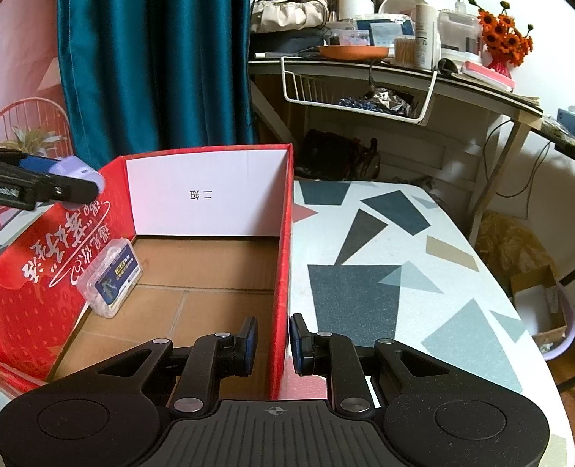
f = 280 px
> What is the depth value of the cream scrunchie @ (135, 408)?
This photo doesn't show any cream scrunchie.
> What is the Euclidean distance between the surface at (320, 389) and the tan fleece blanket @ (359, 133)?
I don't see the tan fleece blanket anywhere in the frame.
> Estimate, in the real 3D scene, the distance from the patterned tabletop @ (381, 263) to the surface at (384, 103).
It comes to 0.427 m.
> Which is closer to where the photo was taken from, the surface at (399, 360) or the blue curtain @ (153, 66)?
Going with the surface at (399, 360).
